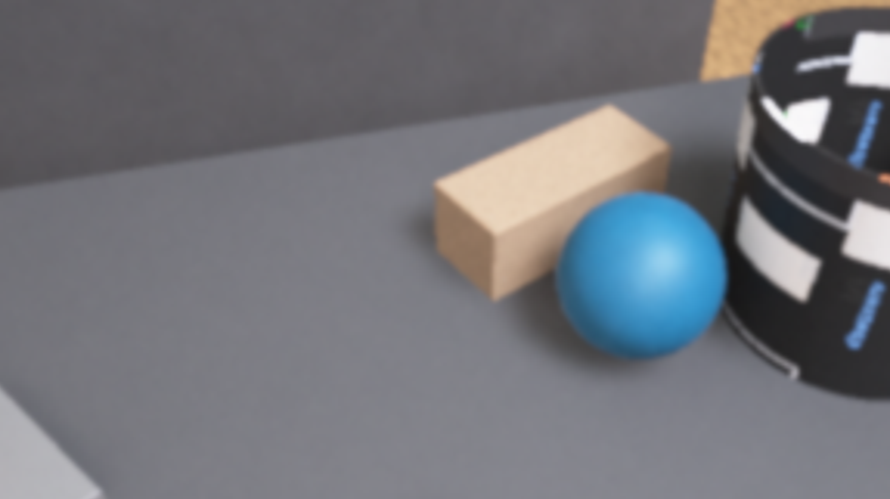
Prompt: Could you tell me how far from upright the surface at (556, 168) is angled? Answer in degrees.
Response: 90

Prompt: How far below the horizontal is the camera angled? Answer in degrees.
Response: 42

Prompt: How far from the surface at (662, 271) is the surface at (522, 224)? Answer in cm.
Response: 6.8

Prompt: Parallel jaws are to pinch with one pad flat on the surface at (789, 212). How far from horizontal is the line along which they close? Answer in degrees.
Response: 2

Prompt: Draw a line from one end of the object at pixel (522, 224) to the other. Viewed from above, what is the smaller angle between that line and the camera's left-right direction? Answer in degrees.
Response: 36

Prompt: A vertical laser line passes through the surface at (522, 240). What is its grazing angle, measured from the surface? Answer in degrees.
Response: 1

